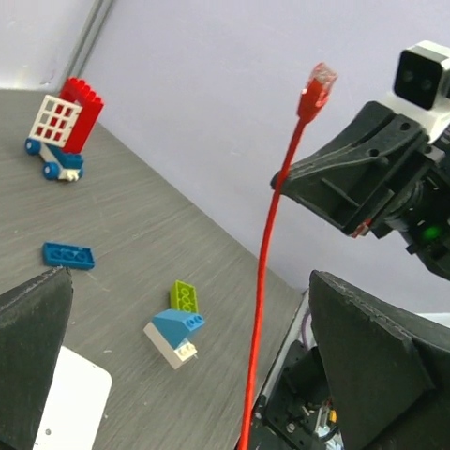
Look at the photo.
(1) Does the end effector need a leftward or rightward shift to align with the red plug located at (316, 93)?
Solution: Right.
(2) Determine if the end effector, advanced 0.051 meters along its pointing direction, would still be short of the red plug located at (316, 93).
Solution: Yes.
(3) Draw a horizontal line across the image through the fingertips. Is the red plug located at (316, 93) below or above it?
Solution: Above.
